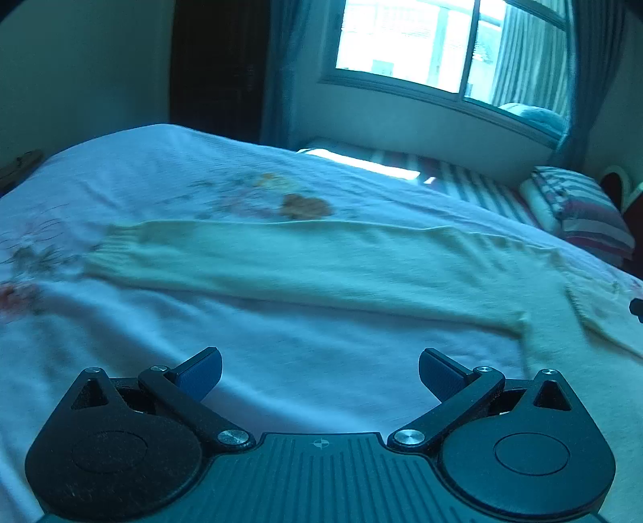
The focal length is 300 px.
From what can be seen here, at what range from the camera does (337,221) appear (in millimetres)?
298

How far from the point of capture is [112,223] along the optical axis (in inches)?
10.17

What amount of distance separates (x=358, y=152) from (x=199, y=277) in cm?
161.6

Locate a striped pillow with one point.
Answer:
[578,208]

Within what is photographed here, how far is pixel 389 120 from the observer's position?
5.386 ft

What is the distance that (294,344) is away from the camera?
18.7 centimetres

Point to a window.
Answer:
(441,44)

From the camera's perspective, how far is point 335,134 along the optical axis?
1.767m

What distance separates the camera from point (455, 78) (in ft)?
4.724

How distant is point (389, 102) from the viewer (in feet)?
5.182

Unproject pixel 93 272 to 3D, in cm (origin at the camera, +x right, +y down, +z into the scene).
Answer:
(-19.5, -0.5, 20.5)

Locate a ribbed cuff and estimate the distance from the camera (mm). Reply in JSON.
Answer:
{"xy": [108, 250], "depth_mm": 227}

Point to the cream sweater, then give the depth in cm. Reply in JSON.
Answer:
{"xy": [362, 278], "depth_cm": 24.4}

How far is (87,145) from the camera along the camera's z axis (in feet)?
1.213

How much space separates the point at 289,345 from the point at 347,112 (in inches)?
72.62

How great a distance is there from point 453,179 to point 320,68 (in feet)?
3.440

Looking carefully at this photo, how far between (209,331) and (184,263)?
0.252 feet

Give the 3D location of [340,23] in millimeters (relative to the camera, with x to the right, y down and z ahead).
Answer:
(117, -1590, 1377)

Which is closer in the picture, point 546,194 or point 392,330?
point 392,330

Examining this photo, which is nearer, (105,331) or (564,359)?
(105,331)
